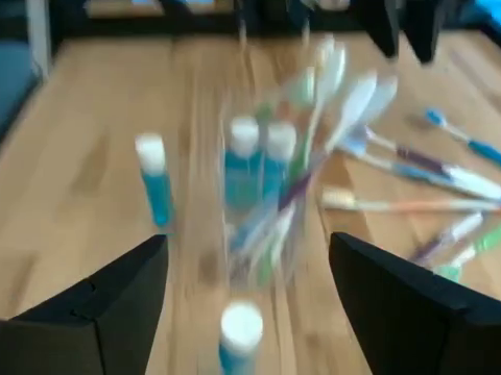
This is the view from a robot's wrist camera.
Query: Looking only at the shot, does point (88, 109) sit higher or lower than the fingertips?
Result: higher
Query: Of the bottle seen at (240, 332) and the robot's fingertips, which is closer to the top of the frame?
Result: the robot's fingertips
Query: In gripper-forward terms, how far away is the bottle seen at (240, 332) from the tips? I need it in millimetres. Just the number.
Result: 39
